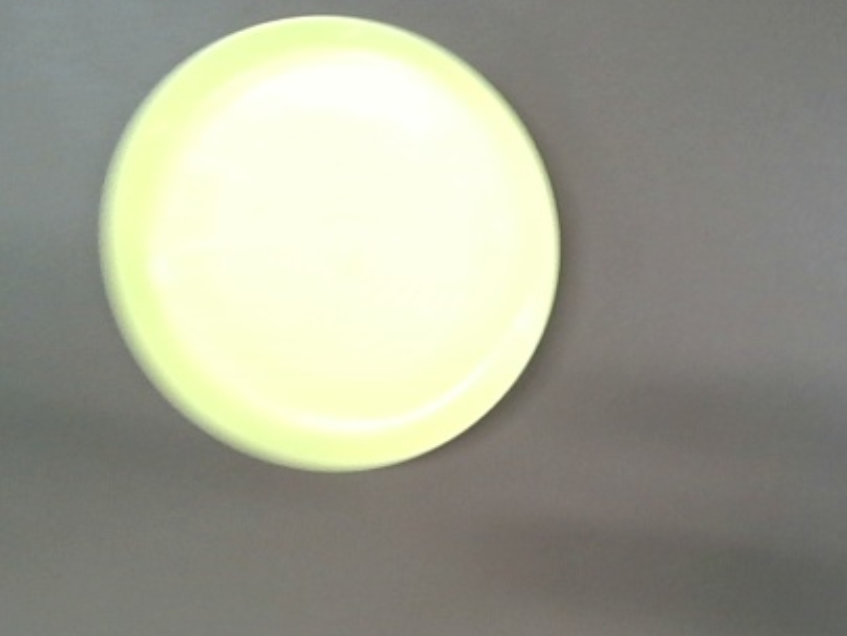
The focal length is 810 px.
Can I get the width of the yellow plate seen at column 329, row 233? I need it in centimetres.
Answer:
18.8
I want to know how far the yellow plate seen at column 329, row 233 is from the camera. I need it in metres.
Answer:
0.346
